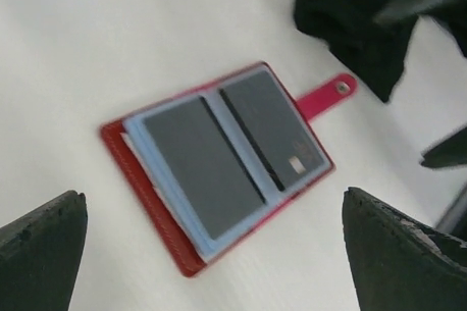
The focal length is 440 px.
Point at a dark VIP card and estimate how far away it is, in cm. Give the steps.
Location: (267, 117)
Edges: (244, 79), (303, 175)
Apparent size = √((303 - 244)² + (175 - 79)²) = 113 px
Physical size ≈ 8.3 cm
Distance from the camera = focal length × physical size / apparent size = 440 × 8.3 / 113 = 32.3 cm
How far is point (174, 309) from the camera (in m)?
0.242
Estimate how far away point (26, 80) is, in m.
0.253
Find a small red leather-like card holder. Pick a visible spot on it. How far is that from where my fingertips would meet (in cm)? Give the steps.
Where the fingertips would meet: at (213, 200), depth ≈ 14.9 cm
Small red leather-like card holder: at (336, 90), depth ≈ 38.5 cm
Ahead = object depth - fingertip depth = 38.5 - 14.9 = 23.6 cm
Right of the fingertips ≈ 10.5 cm
Down from the fingertips ≈ -6.7 cm
Straight-line distance = √(ahead² + right² + down²) = √(23.6² + 10.5² + (-6.7)²) = 26.7 cm
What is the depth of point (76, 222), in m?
0.138
